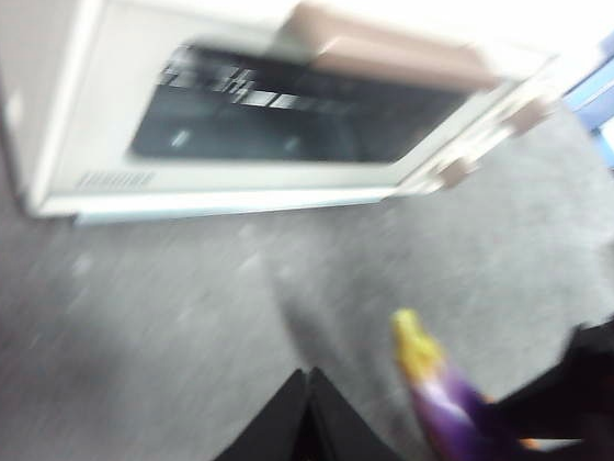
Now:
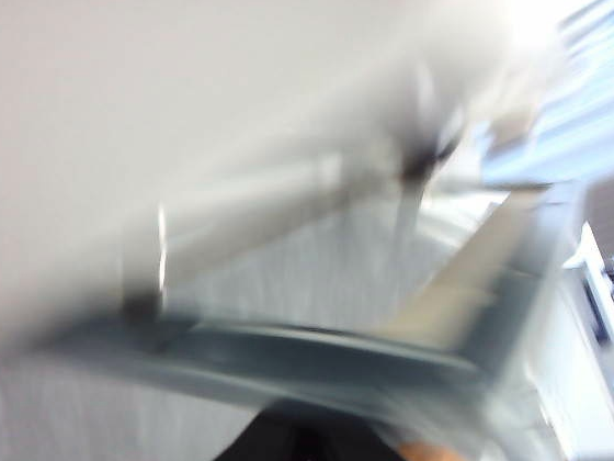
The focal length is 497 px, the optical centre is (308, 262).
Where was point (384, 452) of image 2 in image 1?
on the gripper
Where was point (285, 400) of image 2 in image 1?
on the gripper
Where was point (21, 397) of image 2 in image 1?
[105, 277]
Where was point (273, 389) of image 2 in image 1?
moved
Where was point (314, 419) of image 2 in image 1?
on the gripper
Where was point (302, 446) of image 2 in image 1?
on the gripper
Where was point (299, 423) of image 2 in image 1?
on the gripper
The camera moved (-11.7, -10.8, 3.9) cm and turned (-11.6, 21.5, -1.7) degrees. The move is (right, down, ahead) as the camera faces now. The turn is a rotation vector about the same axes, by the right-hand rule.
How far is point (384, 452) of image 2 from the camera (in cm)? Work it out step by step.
Same point in image 1: it moves with the camera, so can't triangulate
Estimated depth ≈ 8.1 cm
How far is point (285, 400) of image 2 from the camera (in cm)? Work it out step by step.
Same point in image 1: it moves with the camera, so can't triangulate
Estimated depth ≈ 10.4 cm
